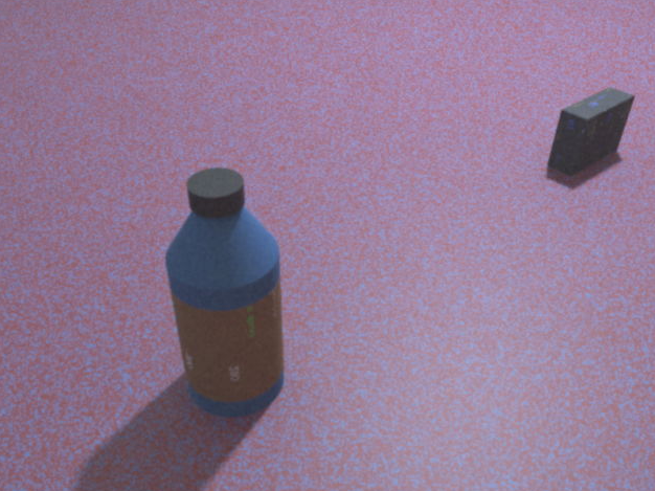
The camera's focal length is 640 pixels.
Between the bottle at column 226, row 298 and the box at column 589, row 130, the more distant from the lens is the box.
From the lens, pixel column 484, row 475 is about 37.5 cm away.
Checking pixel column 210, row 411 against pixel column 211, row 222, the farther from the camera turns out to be pixel column 210, row 411.
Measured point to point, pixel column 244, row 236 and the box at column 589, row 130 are 42.1 cm apart.
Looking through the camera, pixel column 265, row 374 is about 39.4 cm away.
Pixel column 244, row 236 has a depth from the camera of 34.4 cm.
